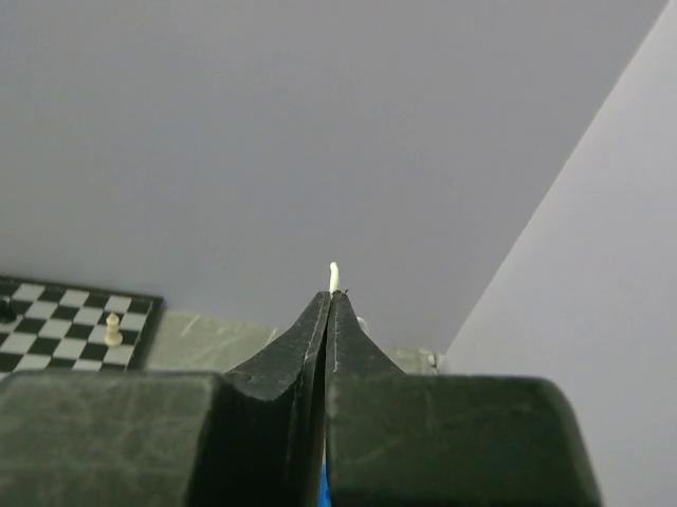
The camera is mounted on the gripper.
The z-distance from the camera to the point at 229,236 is seven hundred four millimetres.
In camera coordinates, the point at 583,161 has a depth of six hundred ten millimetres.
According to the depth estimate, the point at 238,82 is five hundred sixty millimetres from the camera.
